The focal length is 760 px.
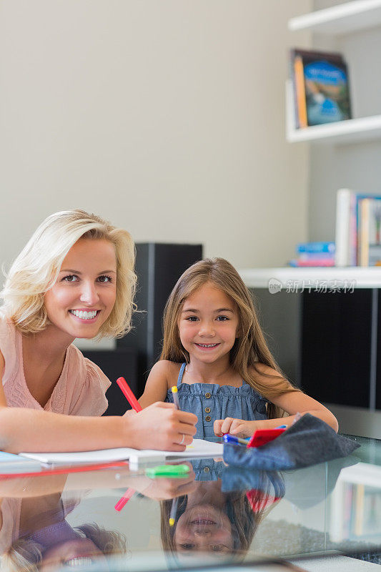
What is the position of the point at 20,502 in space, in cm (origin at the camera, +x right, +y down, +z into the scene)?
(-16, 20, 70)

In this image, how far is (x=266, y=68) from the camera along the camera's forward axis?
3.34 metres

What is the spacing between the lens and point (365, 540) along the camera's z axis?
646mm

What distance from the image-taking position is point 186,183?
312 cm

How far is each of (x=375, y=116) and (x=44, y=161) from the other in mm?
1359

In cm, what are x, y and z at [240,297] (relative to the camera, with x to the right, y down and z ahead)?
(10, 2, 152)

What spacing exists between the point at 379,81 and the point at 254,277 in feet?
3.17

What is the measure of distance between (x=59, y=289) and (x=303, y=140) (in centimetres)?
209

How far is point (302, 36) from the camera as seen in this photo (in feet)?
11.3

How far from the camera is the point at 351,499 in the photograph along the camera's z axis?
30.3 inches

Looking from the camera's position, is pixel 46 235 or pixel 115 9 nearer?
pixel 46 235

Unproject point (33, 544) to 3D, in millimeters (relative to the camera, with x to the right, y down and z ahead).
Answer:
(-121, 199, 587)

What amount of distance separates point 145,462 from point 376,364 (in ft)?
6.15

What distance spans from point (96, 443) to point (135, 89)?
2.21 m

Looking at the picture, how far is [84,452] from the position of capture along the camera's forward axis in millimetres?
990

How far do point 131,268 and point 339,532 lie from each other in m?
0.85

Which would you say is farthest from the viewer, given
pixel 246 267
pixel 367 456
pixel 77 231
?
pixel 246 267

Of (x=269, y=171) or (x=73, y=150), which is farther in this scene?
(x=269, y=171)

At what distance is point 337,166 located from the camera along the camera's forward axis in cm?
331

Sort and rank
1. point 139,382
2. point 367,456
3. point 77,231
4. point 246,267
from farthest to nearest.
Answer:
point 246,267 > point 139,382 > point 77,231 > point 367,456

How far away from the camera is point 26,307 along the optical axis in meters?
1.28

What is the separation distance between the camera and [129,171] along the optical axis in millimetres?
2977

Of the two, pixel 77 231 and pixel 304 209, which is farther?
pixel 304 209
